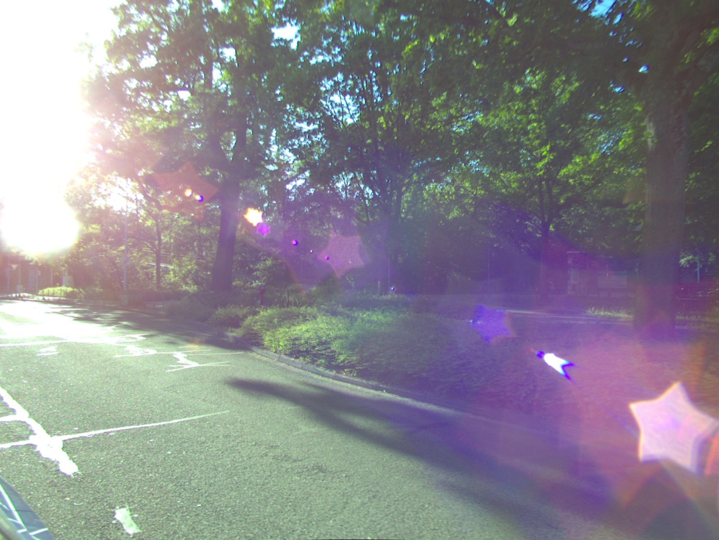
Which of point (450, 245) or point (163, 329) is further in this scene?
point (450, 245)

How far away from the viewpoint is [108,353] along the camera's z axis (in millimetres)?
11269

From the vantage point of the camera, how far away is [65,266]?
4686cm

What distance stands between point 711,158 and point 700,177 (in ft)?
2.68

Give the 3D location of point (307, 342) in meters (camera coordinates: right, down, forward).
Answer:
(-0.99, 1.35, 8.58)

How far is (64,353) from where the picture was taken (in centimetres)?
1103

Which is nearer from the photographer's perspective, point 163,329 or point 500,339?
point 500,339

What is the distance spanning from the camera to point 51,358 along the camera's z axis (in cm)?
1026

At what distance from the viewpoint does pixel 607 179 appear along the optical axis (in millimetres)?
15686

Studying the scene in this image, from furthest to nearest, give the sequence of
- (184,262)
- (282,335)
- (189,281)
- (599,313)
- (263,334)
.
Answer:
(184,262) → (189,281) → (599,313) → (263,334) → (282,335)

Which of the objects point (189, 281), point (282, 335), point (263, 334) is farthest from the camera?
point (189, 281)

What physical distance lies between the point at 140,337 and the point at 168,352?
3.96 meters

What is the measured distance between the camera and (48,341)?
44.6ft

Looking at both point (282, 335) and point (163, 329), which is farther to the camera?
point (163, 329)

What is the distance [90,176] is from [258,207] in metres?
18.4

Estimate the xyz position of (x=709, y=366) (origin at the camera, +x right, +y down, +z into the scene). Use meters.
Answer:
(3.40, 0.91, 4.37)

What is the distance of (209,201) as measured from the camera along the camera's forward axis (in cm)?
2754

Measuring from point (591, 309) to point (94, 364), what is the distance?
15.8 meters

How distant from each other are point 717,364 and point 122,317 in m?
26.5

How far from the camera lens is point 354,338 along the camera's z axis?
26.4 feet

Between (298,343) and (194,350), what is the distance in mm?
4279

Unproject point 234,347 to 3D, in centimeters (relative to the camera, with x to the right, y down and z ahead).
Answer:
(-340, 205, 1219)

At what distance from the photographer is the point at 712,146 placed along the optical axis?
1152 cm
